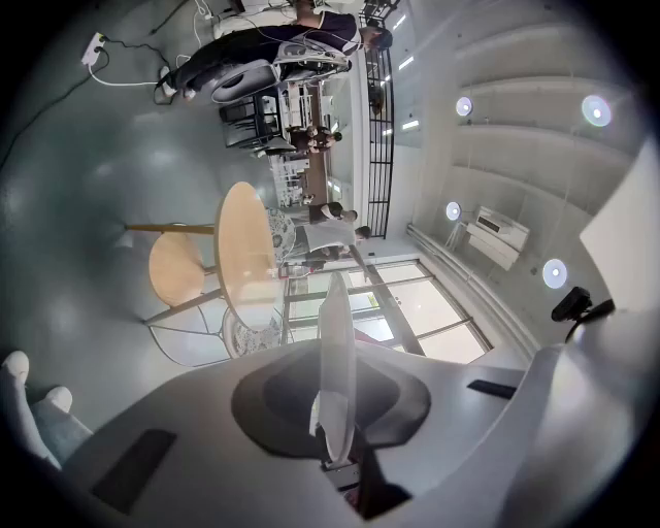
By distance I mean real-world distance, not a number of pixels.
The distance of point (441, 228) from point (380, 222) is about 2.06 metres.
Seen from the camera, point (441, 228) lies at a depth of 4.29 metres.
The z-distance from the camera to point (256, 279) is 0.55 metres.
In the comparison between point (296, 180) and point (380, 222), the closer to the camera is point (380, 222).
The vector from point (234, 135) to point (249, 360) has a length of 2.61 metres.
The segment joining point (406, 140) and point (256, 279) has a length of 5.40 metres.
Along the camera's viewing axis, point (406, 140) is 3.54 metres out.
